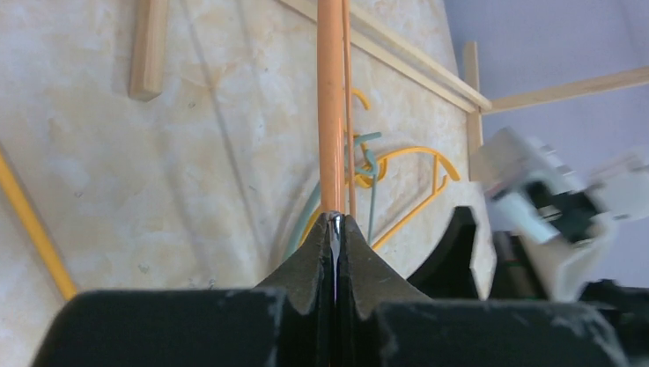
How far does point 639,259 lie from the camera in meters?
0.676

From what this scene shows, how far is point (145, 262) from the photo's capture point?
0.848ft

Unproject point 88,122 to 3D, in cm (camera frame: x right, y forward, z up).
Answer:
(-14.7, 23.9, 3.8)

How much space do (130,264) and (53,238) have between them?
4.7cm

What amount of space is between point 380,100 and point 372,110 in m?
0.029

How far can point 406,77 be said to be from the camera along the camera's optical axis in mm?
547

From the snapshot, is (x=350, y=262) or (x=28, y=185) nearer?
(x=350, y=262)

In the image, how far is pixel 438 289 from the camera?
232 mm

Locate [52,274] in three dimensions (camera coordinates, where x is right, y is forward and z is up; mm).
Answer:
(-151, 215, -50)

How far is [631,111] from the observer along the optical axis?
2.018ft

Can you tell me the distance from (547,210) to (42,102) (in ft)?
0.885

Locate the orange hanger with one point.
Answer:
(330,95)

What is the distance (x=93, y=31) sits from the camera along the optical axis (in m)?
0.244

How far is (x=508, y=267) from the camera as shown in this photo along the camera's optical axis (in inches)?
7.33

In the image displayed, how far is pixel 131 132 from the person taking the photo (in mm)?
257

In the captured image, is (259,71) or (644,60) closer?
(259,71)

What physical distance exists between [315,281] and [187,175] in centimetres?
22.7

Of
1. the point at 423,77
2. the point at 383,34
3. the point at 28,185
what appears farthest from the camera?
the point at 423,77
